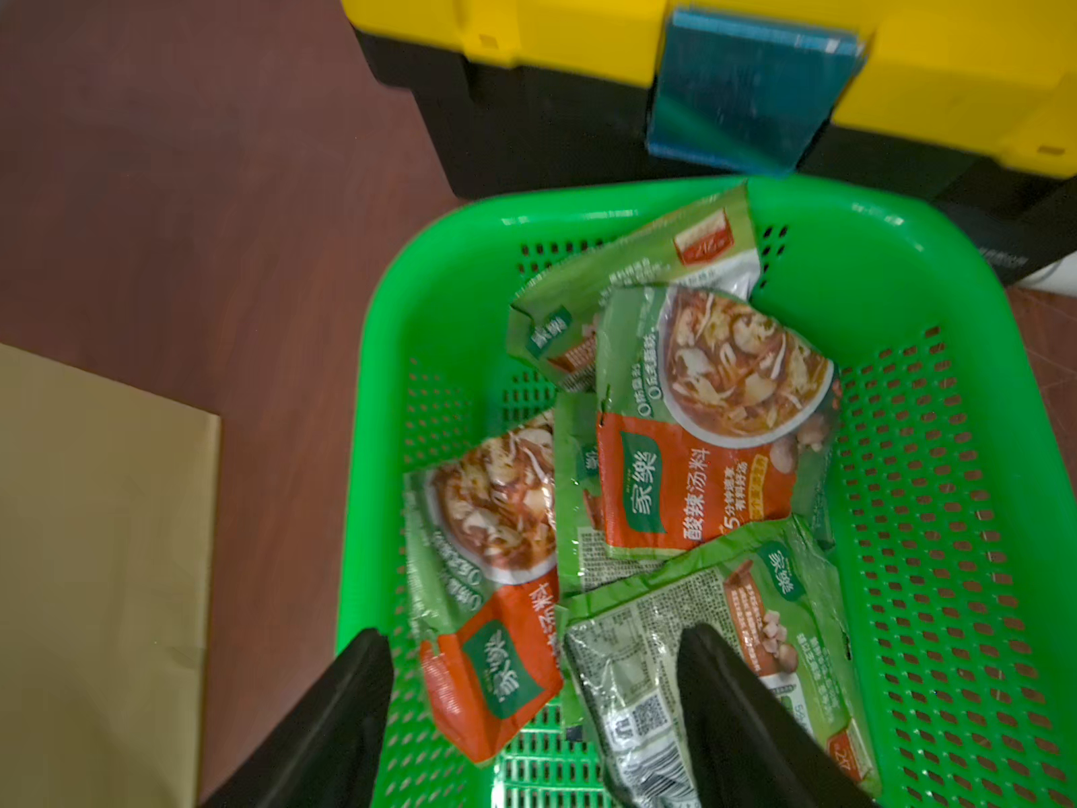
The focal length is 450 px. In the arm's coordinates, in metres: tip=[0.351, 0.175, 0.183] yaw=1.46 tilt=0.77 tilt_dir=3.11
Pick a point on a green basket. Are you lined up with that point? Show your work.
Green basket: at (1001, 697)
Spot straight below the gripper: (564, 598)
Error right in the image ≈ 0.166 m
Error up in the image ≈ -0.029 m
Image right, in the arm's axes = (cos(yaw), sin(yaw)) = (cos(1.46), sin(1.46)) = (0.111, 0.994)
Image up, in the arm's axes = (-sin(yaw), cos(yaw)) = (-0.994, 0.111)
Move = error right * image right + error up * image up = 0.166 * (0.111, 0.994) + (-0.029) * (-0.994, 0.111) = (0.047, 0.162) m
Goal = tip + move = (0.351, 0.175) + (0.047, 0.162) = (0.398, 0.337) m
Distance to move = sqrt(0.047^2 + 0.162^2) = 0.169 m
Lined up (within 0.02 m)? 0.169 >= 0.02, so no
